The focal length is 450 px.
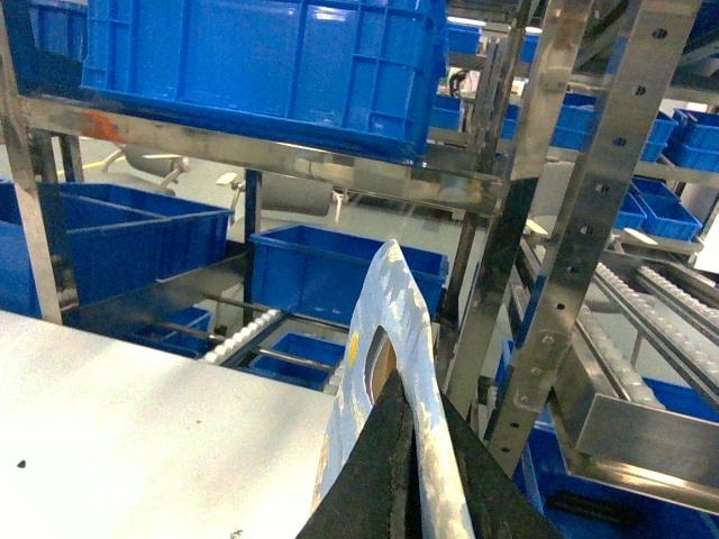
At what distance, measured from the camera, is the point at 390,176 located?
0.51 meters

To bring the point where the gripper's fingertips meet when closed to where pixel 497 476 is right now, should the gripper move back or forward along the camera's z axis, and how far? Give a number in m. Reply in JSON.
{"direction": "back", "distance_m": 0.034}

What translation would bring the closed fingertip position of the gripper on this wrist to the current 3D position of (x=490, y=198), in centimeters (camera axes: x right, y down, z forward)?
(13.0, -11.6, 41.3)

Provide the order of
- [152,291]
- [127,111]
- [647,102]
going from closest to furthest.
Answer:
1. [647,102]
2. [127,111]
3. [152,291]

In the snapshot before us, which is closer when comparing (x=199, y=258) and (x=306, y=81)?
(x=306, y=81)

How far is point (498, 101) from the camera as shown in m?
1.02

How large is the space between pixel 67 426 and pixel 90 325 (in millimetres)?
332

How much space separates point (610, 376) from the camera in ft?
1.96

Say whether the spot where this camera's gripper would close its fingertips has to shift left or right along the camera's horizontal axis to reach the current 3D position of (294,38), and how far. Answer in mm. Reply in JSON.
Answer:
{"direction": "left", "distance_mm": 88}

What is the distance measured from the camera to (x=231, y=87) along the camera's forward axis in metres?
0.50

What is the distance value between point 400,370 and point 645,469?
0.54 metres

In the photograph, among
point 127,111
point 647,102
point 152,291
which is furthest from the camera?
point 152,291

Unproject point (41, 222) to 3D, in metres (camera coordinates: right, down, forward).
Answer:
(-0.499, -0.087, 0.683)

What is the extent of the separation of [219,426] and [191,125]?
0.39 metres

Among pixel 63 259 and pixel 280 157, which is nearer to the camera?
pixel 280 157

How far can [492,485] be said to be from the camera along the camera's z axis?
0.07 metres

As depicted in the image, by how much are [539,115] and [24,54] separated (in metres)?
0.67

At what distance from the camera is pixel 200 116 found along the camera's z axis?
548 mm

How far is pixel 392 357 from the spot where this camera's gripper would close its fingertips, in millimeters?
11

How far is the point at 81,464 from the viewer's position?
0.51 meters

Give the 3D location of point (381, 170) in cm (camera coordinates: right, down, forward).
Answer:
(1.5, -12.3, 50.4)

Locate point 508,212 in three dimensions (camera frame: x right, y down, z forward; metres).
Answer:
(0.160, -0.077, 0.516)

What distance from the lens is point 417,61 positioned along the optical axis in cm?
48.9

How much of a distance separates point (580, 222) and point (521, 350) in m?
0.19

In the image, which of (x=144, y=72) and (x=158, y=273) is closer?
(x=144, y=72)

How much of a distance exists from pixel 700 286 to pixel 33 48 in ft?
4.62

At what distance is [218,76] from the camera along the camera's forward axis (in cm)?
50.0
